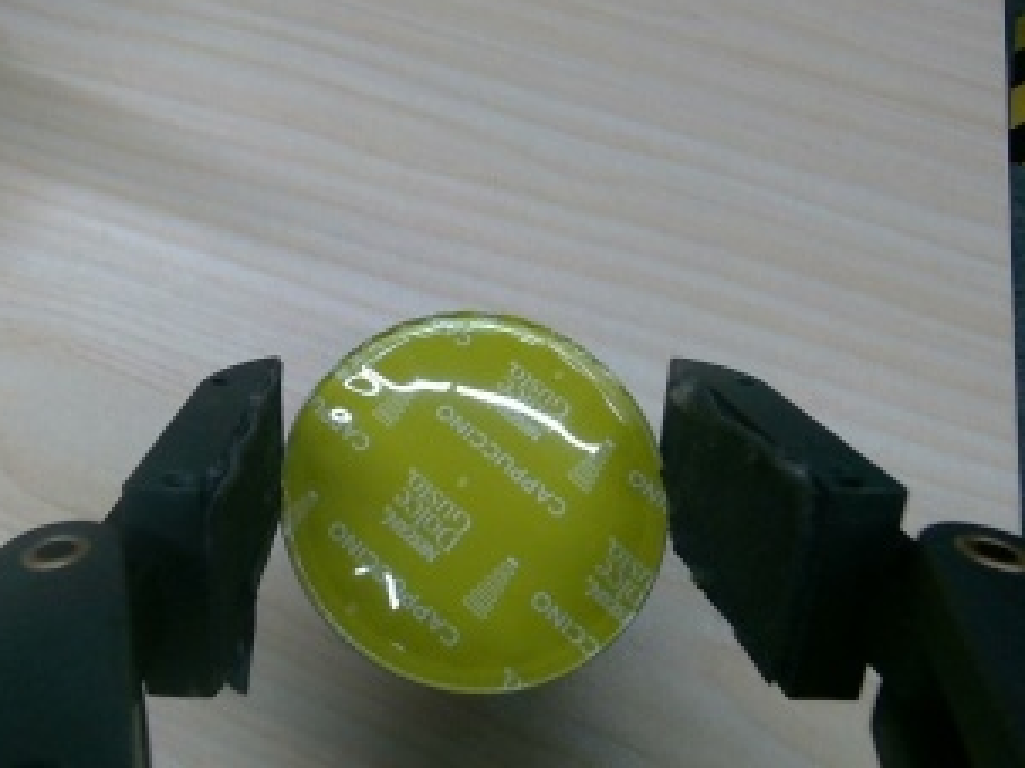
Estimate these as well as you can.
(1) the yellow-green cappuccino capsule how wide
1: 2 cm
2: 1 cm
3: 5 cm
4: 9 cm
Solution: 3
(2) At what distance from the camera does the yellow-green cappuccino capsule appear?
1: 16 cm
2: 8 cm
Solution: 2
